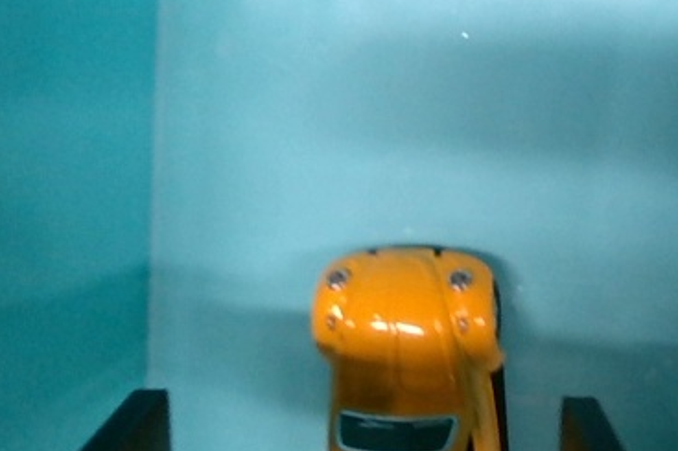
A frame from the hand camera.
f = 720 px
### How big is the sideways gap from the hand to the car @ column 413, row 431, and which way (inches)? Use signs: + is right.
0.4

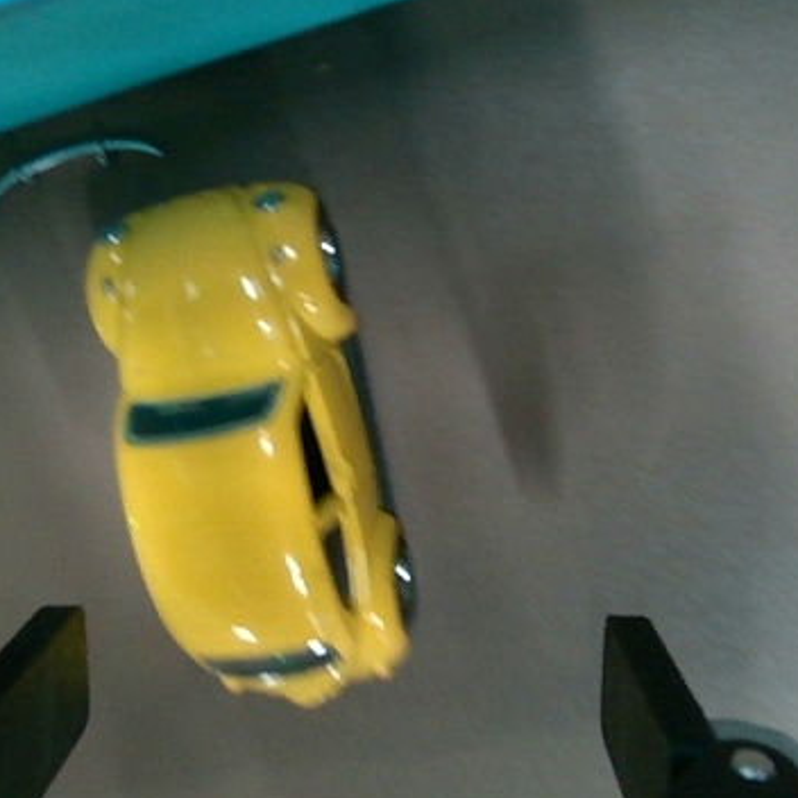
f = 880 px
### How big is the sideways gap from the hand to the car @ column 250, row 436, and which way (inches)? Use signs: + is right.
-0.6

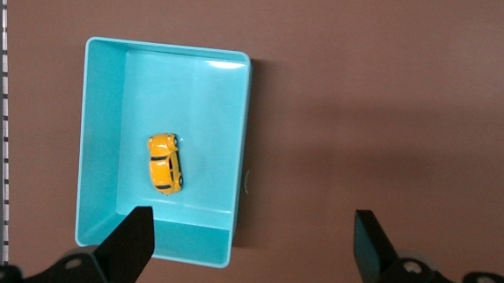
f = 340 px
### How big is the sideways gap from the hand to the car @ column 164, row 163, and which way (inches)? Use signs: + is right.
-7.0

